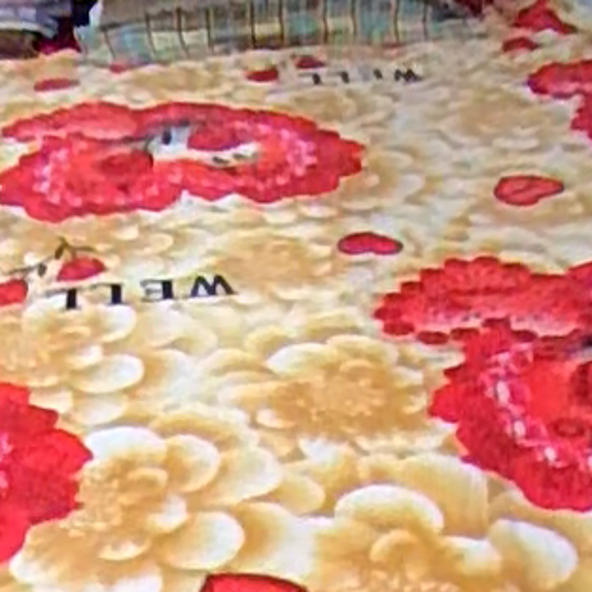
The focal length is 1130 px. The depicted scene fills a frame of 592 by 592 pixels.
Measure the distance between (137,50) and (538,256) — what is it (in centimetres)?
76.0

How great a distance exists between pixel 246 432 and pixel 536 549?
21.2 centimetres

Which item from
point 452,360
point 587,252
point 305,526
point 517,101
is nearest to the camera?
point 305,526

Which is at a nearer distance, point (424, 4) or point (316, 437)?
point (316, 437)

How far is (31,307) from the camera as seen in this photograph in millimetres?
938

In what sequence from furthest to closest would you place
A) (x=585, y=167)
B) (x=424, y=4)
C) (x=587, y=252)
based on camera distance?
(x=424, y=4), (x=585, y=167), (x=587, y=252)

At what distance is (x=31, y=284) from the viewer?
0.969m

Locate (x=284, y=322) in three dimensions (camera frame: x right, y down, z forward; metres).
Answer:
(-0.009, 0.021, 0.892)

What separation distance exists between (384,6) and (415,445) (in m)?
0.850

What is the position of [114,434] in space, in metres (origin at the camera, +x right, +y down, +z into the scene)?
(-0.122, 0.093, 0.757)

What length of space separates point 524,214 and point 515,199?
0.124ft

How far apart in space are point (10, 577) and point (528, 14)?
118.0 centimetres

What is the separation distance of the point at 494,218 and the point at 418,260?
94mm

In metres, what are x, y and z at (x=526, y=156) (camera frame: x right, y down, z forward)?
(0.226, -0.136, 1.134)

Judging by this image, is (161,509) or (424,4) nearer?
(161,509)

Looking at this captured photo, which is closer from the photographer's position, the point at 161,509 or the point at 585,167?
the point at 161,509

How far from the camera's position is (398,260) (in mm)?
971

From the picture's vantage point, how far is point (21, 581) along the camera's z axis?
61.9 centimetres

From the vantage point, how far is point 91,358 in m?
0.850

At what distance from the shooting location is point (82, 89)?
1405 mm

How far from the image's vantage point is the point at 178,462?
2.355 ft

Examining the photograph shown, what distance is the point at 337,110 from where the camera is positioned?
129.9 cm

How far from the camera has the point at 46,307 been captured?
3.069ft
